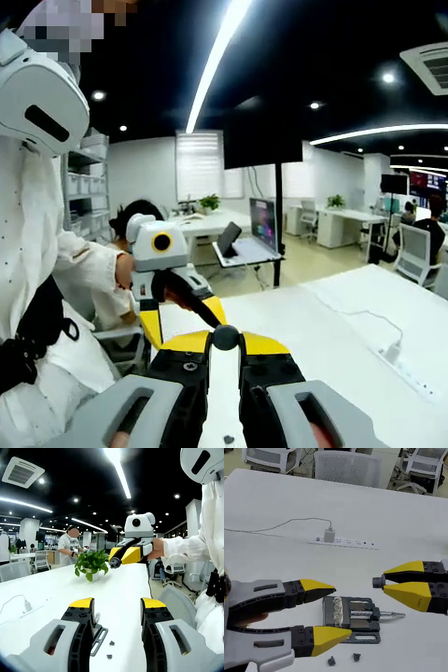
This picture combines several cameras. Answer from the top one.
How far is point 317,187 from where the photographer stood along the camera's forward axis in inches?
198.38

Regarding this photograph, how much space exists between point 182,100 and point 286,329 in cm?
371.0

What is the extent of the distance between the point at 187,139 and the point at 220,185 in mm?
1354

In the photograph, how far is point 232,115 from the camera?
1068 mm

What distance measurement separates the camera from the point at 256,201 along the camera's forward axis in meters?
1.01

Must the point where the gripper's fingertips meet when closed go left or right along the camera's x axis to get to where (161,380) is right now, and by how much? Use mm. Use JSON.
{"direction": "left", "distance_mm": 24}

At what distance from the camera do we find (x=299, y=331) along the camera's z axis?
49.4 cm

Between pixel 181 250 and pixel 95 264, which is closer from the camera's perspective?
pixel 181 250

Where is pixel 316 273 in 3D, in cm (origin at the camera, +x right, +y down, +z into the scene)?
(134.4, 69.5, 260.2)

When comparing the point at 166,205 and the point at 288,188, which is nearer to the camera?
the point at 166,205

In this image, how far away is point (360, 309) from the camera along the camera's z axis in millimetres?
550

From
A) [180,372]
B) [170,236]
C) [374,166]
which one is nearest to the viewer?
[180,372]

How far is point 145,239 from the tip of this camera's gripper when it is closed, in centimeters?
16.2

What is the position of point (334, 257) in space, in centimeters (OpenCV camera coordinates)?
(198.6, 58.0, 311.8)

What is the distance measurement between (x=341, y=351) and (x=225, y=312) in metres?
0.39

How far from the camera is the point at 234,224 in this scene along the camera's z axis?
991 mm

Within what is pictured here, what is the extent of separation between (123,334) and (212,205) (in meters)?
2.70

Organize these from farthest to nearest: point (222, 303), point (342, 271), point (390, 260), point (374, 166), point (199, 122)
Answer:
point (374, 166) → point (199, 122) → point (390, 260) → point (342, 271) → point (222, 303)

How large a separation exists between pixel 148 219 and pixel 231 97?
3628 millimetres

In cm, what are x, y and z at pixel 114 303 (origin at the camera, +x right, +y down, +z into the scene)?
(-47.5, 33.8, 70.9)

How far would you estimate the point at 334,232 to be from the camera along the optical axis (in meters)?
3.52

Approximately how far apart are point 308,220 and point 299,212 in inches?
14.49

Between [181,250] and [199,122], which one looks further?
[199,122]

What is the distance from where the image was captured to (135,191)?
4078 millimetres

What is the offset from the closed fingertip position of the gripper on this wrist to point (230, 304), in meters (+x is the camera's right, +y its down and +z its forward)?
(0.021, 0.219, 0.547)

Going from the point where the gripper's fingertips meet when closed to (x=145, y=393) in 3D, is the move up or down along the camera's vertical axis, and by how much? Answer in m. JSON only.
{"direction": "up", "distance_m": 0.016}

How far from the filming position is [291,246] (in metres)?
3.90
